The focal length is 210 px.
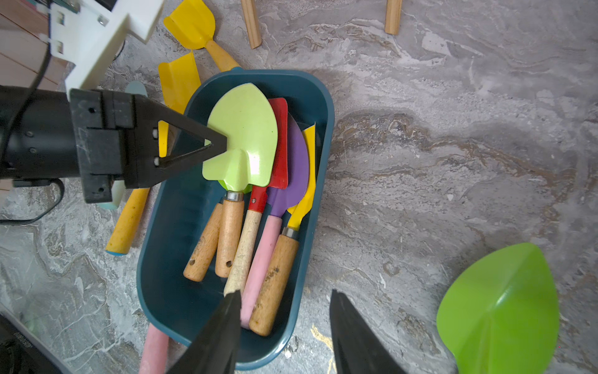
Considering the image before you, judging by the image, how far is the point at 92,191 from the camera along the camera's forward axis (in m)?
0.134

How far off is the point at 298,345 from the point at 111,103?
247mm

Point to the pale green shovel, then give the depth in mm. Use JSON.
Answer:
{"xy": [246, 129], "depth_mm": 216}

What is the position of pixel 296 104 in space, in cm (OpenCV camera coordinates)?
(1.1, -8.6, 24.2)

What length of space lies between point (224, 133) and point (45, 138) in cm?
12.6

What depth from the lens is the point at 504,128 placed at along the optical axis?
0.653 ft

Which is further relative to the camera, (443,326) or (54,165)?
(443,326)

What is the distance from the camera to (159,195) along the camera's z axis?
0.217 metres

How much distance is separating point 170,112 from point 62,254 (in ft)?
1.153

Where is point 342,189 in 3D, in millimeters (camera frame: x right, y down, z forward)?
(62, 5, 231)

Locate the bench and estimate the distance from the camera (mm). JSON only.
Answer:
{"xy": [453, 162], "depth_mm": 205}

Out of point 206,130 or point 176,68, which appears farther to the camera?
point 176,68

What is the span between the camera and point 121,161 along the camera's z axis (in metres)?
0.143

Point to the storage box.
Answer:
(325, 107)

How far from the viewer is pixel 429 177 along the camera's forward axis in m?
0.208

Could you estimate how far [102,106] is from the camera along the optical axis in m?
0.129

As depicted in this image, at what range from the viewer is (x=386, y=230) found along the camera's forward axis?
0.690ft

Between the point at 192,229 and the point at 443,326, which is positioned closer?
the point at 443,326

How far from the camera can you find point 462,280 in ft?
0.580

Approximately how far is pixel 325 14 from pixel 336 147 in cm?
18.1
